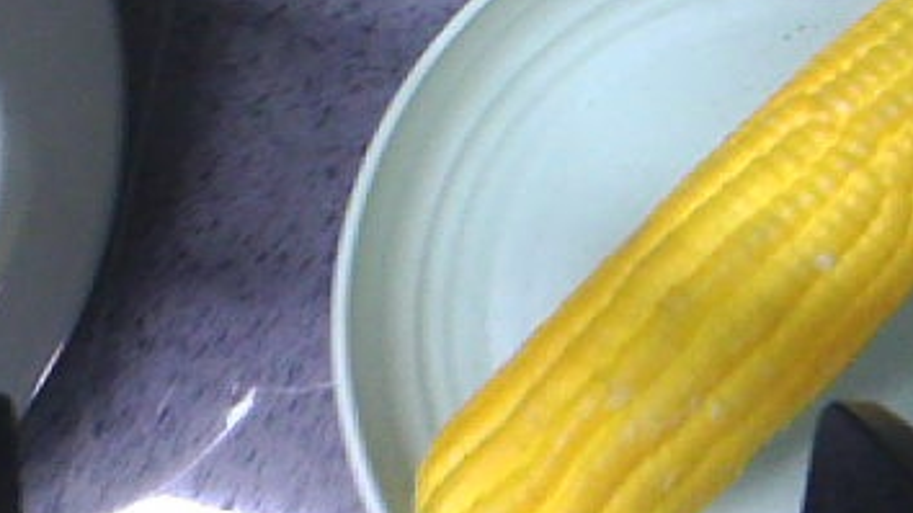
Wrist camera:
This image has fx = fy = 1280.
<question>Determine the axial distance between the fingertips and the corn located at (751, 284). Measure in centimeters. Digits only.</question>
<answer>11.3</answer>
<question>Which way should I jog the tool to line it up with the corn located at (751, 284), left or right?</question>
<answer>right</answer>
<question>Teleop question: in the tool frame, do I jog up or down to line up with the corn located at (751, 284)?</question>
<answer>down</answer>
